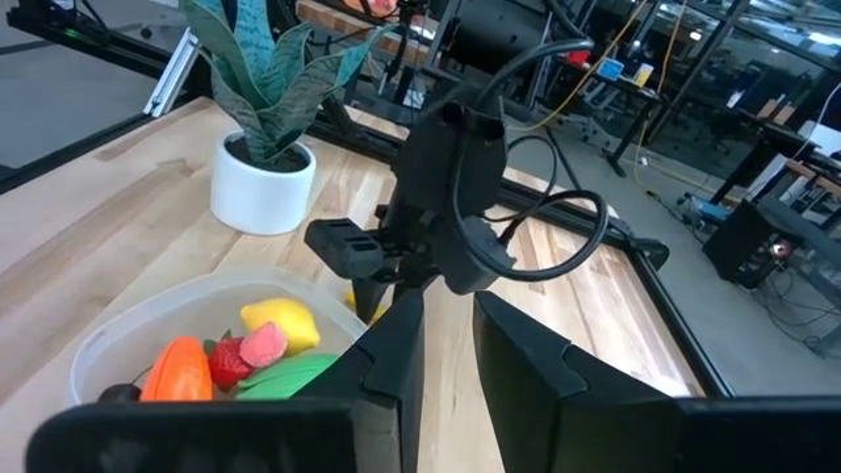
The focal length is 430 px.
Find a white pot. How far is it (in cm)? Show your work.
Pixel: (258, 197)
Endpoints: (212, 176), (308, 194)
Span in pixels = sqrt((308 - 212)**2 + (194 - 176)**2) = 98 px
Actual span ~ 9.2 cm
Depth = focal length * actual span / span in pixels = 430 * 9.2 / 98 = 40.4 cm
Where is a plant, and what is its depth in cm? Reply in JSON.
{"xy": [272, 90], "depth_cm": 37.2}
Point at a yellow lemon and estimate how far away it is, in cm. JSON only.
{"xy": [287, 313], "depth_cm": 31.3}
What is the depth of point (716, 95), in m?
4.138
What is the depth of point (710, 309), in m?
2.565
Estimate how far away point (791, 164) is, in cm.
318.0
